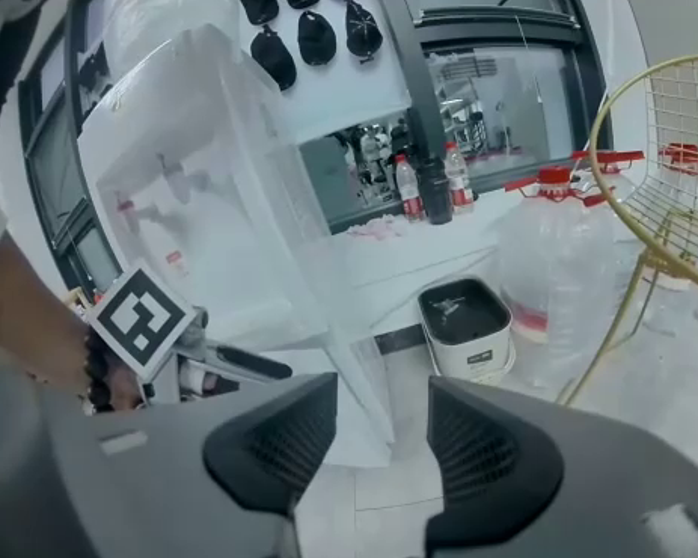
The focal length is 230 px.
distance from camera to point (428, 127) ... 671mm
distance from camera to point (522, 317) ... 423mm
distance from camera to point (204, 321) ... 223mm
